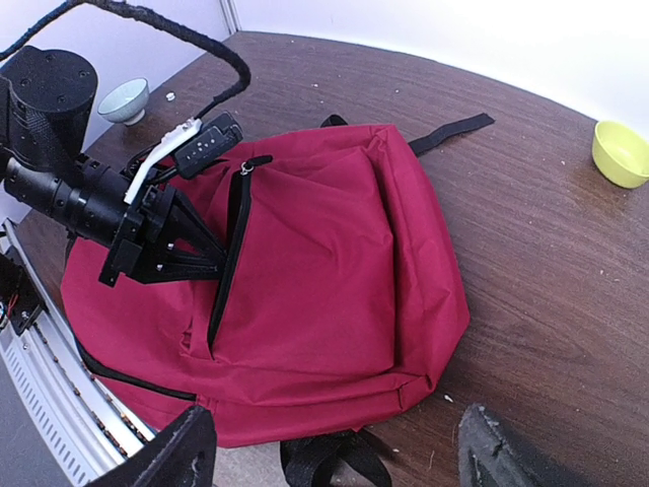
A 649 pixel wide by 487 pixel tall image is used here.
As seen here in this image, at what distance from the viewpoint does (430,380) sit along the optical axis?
233 mm

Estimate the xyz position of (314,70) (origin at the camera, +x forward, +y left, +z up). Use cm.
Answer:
(58.0, 2.7, 31.4)

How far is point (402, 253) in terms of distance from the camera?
30.4 cm

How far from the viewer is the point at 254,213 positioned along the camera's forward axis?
0.30m

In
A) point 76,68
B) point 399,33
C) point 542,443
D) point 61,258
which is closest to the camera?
point 76,68

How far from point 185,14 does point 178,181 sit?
561 millimetres

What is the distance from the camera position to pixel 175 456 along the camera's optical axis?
0.07m

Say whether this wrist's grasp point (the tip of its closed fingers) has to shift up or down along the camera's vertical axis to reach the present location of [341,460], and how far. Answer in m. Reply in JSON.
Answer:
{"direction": "down", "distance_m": 0.113}

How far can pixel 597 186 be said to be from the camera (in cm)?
37.2

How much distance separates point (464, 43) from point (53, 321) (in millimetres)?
792

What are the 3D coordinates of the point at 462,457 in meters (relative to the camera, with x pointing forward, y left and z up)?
(0.084, -0.040, -0.065)

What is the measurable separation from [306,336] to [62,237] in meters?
0.45

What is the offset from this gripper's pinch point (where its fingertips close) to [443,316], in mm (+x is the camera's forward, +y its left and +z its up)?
(163, -88, -4)

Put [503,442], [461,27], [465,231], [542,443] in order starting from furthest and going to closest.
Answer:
[461,27]
[465,231]
[542,443]
[503,442]

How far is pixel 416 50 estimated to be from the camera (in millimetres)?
585

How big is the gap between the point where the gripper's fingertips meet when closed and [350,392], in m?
0.17

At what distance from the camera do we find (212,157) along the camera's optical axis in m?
0.23

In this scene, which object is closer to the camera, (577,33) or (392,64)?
(577,33)

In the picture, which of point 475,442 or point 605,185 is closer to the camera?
point 475,442

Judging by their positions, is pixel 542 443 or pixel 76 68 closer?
pixel 76 68

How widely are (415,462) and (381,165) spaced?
0.936 feet

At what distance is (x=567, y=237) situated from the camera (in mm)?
337

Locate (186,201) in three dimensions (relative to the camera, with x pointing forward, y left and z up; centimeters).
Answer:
(26.2, 11.6, 3.2)

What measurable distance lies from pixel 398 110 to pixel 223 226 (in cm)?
32.3

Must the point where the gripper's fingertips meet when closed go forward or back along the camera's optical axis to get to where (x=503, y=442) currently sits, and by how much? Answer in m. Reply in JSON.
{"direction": "back", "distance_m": 0.028}

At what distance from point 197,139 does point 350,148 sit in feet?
0.70

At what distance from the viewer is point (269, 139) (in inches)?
17.66
